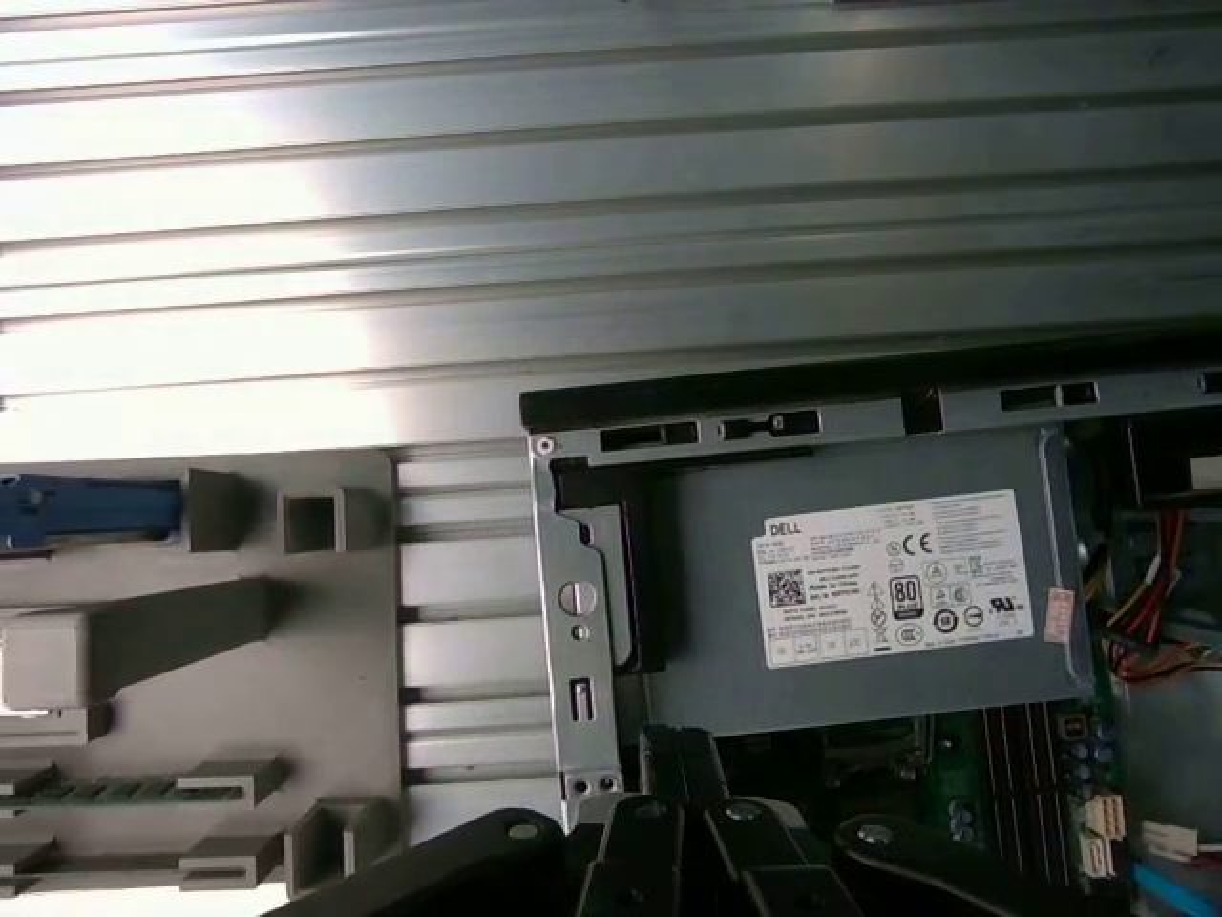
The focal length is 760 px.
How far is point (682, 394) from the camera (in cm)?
20.7
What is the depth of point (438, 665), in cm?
37.0
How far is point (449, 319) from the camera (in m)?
0.379
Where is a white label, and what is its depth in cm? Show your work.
Location: (923, 574)
Edge pixels: (758, 595), (1023, 563)
Apparent span = sqrt((1023 - 758)^2 + (595 - 563)^2) = 267 px
Real span ≈ 7.7 cm
Depth = focal length * real span / apparent span = 760 * 7.7 / 267 = 21.9 cm
